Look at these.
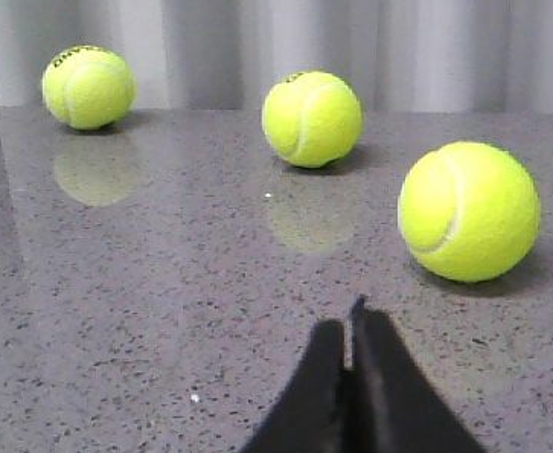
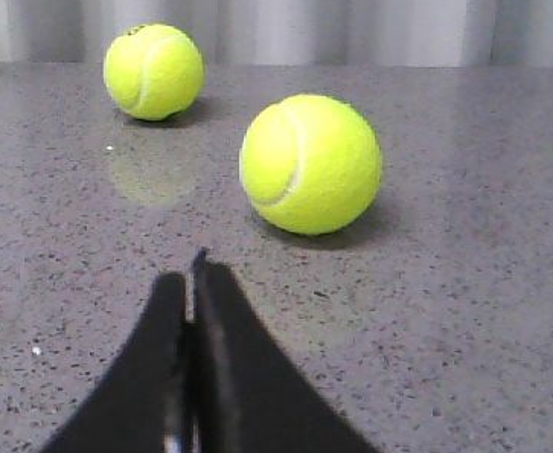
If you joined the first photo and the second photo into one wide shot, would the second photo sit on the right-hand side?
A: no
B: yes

B

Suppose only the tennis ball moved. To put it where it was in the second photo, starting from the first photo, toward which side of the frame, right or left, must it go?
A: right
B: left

B

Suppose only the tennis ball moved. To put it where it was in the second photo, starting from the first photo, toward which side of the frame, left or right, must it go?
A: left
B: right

A

